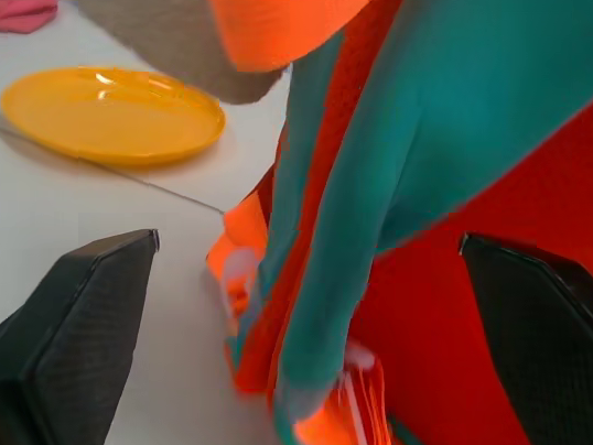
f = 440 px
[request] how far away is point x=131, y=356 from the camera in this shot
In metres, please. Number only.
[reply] 0.086
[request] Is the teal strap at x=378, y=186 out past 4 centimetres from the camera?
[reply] Yep.
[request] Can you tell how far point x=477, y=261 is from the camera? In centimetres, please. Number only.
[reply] 9.3
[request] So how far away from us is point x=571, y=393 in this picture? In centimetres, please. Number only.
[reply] 6.7
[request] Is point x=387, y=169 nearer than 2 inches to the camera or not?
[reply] Nope.
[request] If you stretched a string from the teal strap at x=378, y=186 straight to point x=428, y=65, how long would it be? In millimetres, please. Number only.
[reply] 24
